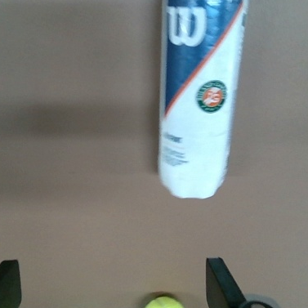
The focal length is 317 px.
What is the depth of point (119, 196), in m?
0.415
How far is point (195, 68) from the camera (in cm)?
27.3
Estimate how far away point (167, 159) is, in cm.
32.7
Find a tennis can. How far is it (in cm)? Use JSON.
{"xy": [202, 89], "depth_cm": 28.0}
